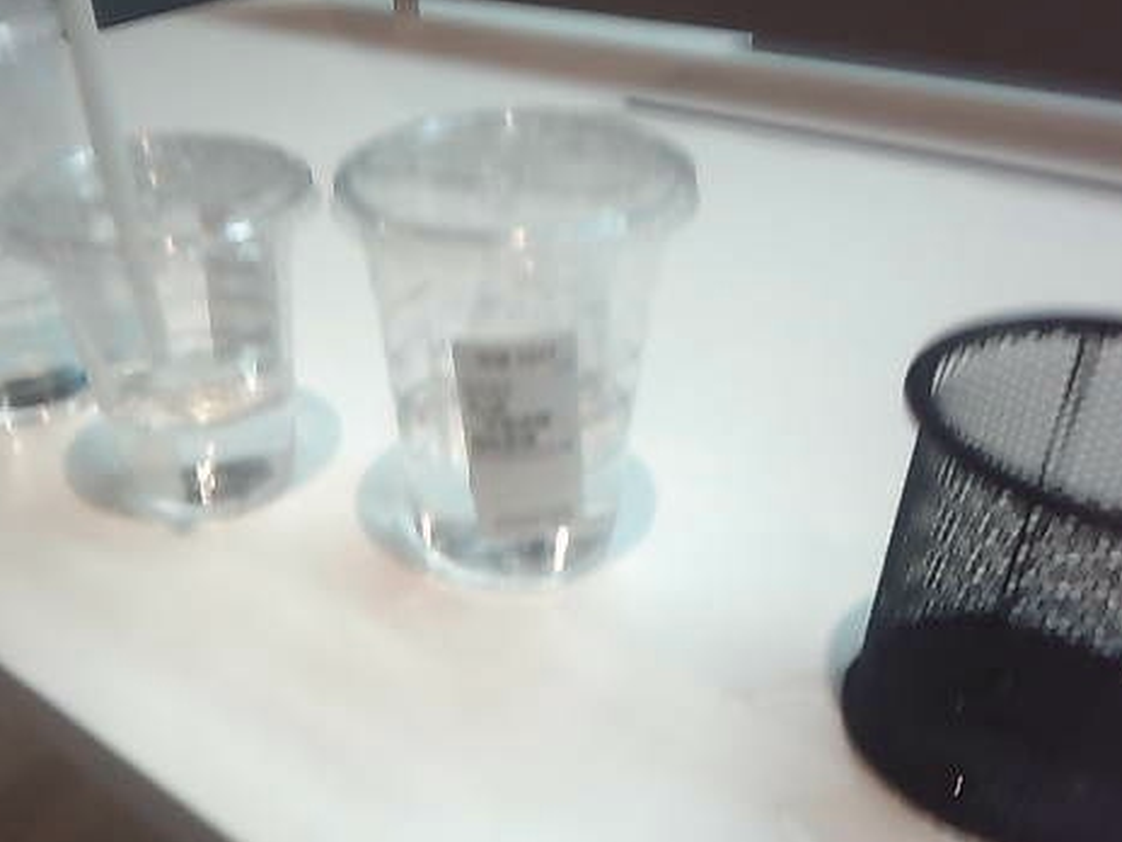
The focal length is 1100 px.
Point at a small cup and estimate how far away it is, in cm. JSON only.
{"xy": [194, 385], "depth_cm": 35.0}
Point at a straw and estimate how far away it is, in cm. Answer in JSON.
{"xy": [119, 204], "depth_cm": 30.5}
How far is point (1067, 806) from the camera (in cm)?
24.6
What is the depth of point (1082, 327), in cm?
25.5
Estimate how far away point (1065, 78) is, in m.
0.687
